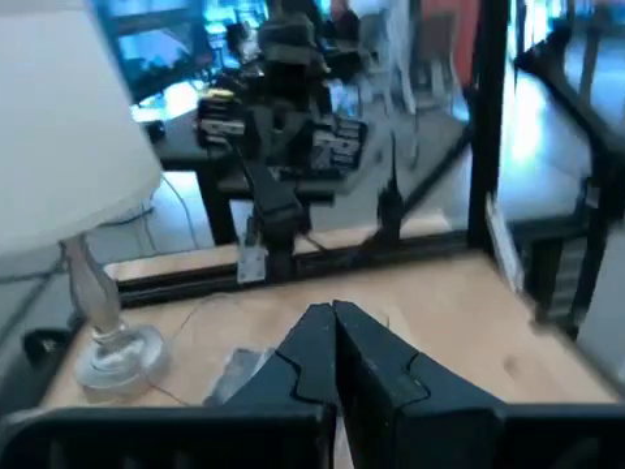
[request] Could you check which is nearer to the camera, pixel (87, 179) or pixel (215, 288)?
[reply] pixel (87, 179)
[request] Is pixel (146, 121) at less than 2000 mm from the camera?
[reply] yes
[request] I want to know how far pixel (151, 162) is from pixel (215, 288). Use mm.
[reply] approximately 322 mm
